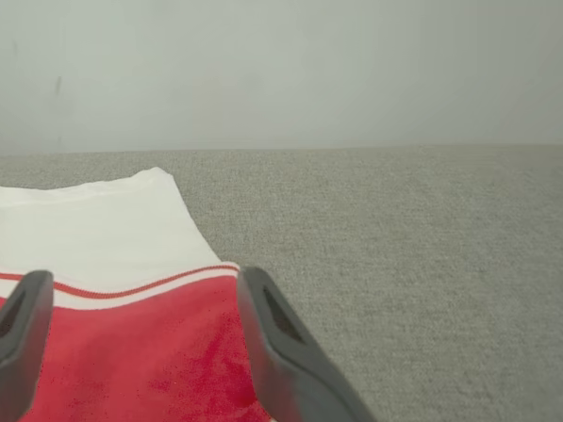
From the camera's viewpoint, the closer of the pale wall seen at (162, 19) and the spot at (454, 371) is the spot at (454, 371).
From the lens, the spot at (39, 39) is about 15.0 inches away.
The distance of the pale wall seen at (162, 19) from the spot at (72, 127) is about 5.2 inches.
